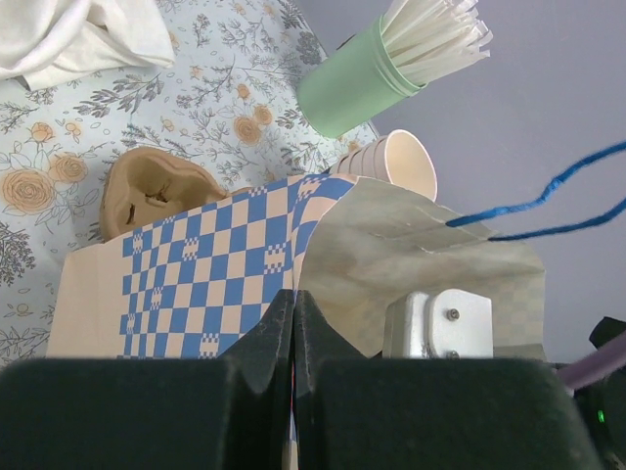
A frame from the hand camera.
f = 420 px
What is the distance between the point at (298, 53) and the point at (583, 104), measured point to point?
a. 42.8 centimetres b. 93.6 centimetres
a
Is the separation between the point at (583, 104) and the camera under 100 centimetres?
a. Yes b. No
a
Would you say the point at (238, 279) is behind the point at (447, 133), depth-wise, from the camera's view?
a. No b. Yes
a
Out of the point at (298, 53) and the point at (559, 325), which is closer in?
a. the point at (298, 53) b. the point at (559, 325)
a
